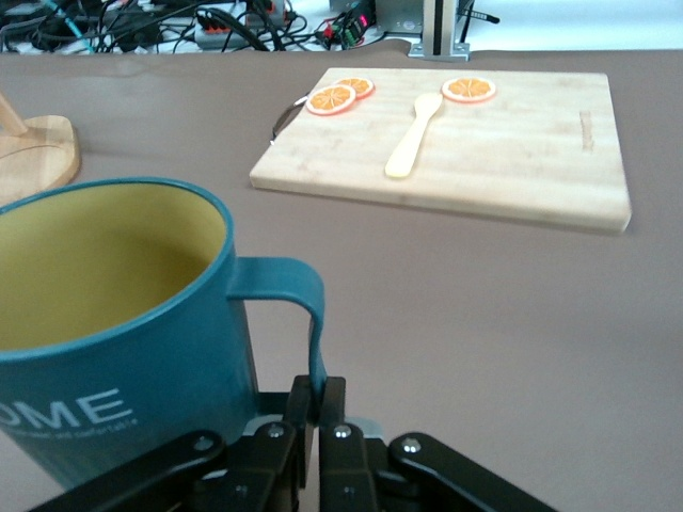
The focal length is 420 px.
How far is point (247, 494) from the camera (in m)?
0.09
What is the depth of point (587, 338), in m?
0.27
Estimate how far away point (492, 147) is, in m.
0.39
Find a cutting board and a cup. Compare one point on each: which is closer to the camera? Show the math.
Cutting board: pixel (529, 154), depth ≈ 37.5 cm
Cup: pixel (126, 287), depth ≈ 16.7 cm
Comparison: 16.7 < 37.5
Closer: cup
